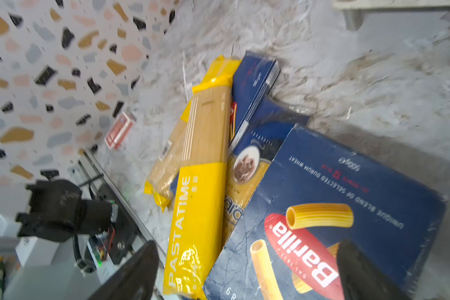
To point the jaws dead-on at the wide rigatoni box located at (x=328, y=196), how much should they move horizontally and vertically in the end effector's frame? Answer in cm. Right 7.3 cm; down 5.0 cm.
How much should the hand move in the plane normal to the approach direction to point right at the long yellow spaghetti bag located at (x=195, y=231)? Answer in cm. Left 7.0 cm; down 14.4 cm.
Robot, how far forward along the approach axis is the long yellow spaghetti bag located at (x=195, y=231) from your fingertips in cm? 12.7 cm.
